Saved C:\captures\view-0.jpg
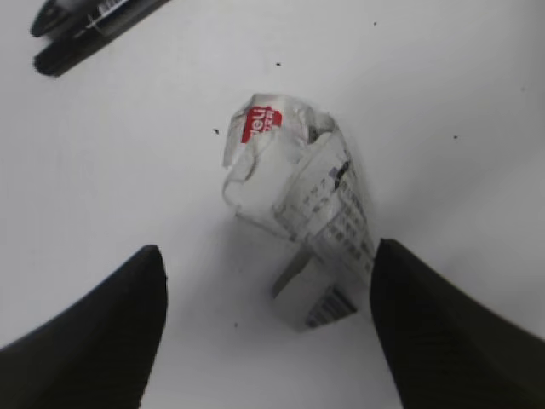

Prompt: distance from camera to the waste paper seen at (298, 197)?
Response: 15.9 cm

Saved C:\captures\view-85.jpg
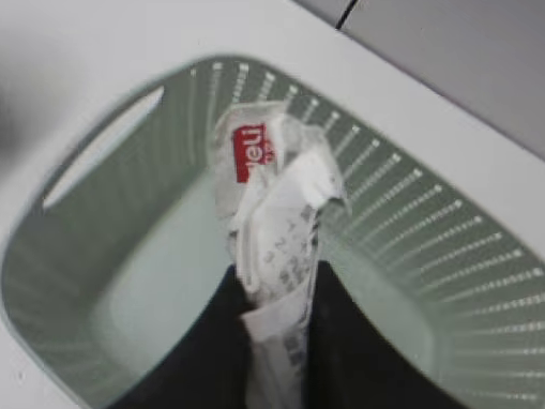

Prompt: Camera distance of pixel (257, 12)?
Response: 33.5 cm

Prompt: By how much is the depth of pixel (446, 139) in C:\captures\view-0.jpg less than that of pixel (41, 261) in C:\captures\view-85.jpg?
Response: 3.1 cm

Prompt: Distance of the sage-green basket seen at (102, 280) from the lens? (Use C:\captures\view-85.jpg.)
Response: 24.6 cm

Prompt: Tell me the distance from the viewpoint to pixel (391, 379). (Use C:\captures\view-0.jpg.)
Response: 17.8 cm

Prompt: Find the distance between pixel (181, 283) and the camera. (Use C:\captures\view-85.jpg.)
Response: 26.2 cm

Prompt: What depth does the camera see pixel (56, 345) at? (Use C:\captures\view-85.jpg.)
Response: 19.9 cm

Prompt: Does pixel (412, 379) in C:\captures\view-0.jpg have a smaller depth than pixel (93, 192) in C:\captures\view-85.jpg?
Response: yep

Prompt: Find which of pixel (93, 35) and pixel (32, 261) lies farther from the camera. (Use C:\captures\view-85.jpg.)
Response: pixel (93, 35)

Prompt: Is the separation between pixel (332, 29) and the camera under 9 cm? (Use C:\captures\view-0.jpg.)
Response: nope

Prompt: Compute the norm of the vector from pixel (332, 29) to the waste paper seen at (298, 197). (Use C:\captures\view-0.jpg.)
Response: 6.3 cm

